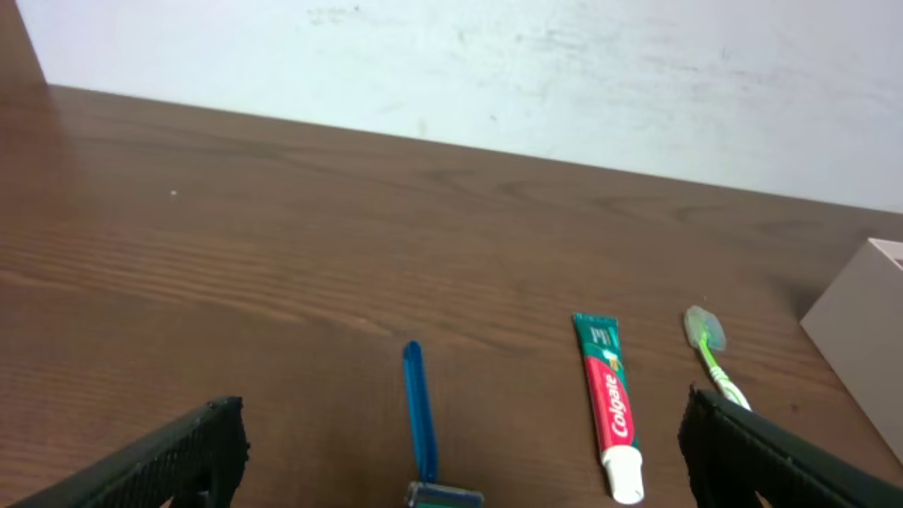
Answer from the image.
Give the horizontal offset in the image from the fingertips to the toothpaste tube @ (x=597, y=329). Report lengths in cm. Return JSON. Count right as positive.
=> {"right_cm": 10.5}
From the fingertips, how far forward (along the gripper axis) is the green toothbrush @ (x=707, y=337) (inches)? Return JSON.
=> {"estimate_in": 8.4}
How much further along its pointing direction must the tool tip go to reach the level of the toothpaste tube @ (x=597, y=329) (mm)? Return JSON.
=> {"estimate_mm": 209}
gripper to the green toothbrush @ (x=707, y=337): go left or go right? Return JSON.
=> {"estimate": "right"}
